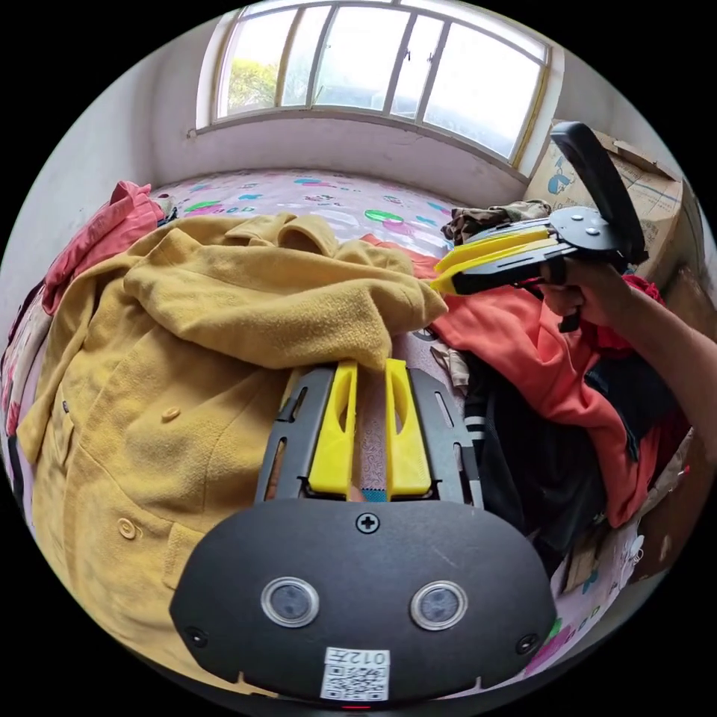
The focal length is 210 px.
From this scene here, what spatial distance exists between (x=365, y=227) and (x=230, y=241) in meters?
0.355

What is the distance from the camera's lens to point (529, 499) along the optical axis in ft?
0.481

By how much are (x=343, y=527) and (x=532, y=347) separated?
27.2 centimetres

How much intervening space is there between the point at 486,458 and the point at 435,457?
0.174m

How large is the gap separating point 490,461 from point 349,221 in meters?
0.610

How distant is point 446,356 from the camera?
0.262m

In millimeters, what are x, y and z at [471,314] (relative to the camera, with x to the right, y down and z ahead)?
(165, -73, 286)

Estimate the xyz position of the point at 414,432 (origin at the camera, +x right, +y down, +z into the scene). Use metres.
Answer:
(0.021, 0.027, 0.079)

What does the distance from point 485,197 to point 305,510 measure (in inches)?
72.19

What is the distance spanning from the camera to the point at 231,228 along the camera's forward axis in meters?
0.275

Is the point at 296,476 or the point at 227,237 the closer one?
the point at 296,476

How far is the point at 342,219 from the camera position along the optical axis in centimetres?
49.8

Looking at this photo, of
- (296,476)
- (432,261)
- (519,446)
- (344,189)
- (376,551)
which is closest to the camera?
(376,551)

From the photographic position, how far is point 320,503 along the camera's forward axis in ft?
0.167

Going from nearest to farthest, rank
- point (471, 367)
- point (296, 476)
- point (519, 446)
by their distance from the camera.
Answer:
point (296, 476), point (519, 446), point (471, 367)

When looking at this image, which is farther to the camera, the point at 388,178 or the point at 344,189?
the point at 388,178

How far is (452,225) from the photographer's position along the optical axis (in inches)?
18.01

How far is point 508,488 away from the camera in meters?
0.159

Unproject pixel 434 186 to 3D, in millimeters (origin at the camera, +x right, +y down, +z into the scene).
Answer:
(499, -1221, 1088)

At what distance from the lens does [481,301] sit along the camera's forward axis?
0.963 ft

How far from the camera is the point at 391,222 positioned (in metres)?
0.561

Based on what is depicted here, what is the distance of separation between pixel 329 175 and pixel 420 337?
4.214 feet

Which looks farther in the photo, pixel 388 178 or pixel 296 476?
pixel 388 178
